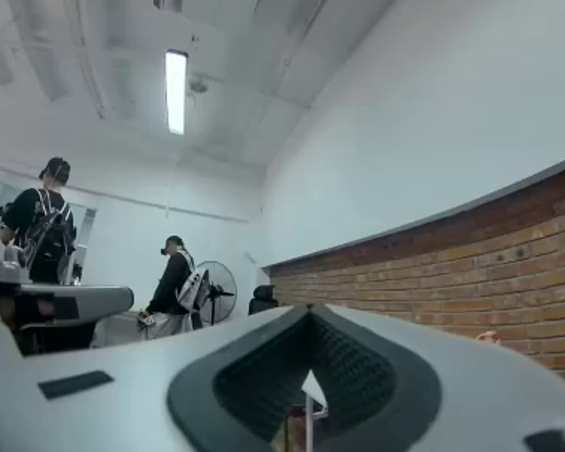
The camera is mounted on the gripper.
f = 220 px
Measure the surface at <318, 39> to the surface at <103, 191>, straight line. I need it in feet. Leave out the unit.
11.4
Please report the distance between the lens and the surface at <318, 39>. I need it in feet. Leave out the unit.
5.0
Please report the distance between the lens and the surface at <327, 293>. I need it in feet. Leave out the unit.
6.1
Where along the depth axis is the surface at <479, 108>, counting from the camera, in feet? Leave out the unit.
2.0
